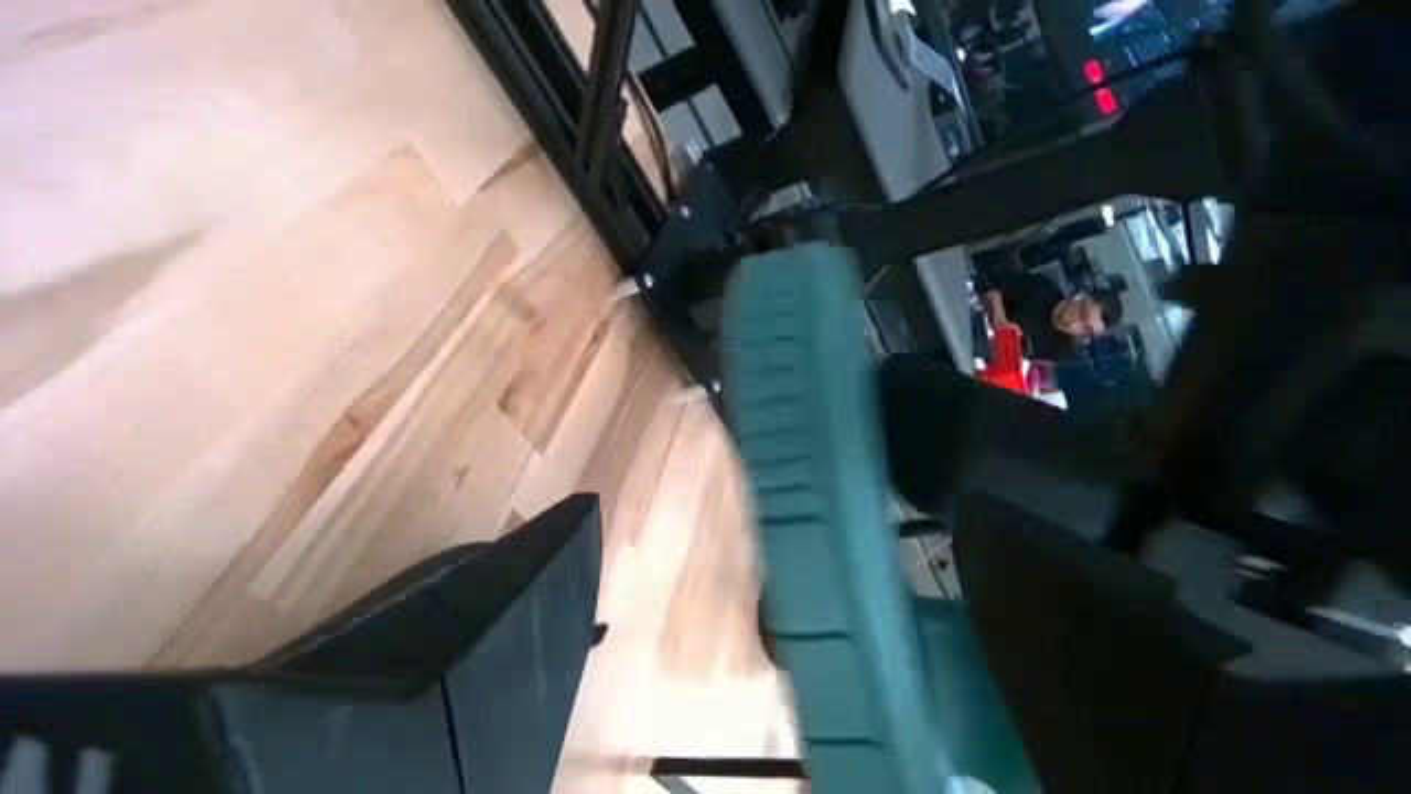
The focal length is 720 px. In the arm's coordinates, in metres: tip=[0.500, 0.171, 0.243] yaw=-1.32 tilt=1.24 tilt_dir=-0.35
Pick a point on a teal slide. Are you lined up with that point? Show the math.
Teal slide: pixel (905, 717)
Spot straight below the gripper: (68, 668)
Offset right in the image ≈ 0.061 m
Offset up in the image ≈ -0.022 m
Image right, in the arm's axes = (cos(yaw), sin(yaw)) = (cos(-1.32), sin(-1.32)) = (0.248, -0.969)
Image up, in the arm's axes = (-sin(yaw), cos(yaw)) = (0.969, 0.248)
Move = offset right · image right + offset up · image up = 0.061 · (0.248, -0.969) + (-0.022) · (0.969, 0.248) = (-0.006, -0.065) m
Goal = tip + move = (0.500, 0.171) + (-0.006, -0.065) = (0.494, 0.106) m
Distance to move = √((-0.006)² + (-0.065)²) = 0.065 m
Lined up (within 0.02 m)? 0.065 ≥ 0.02, so no
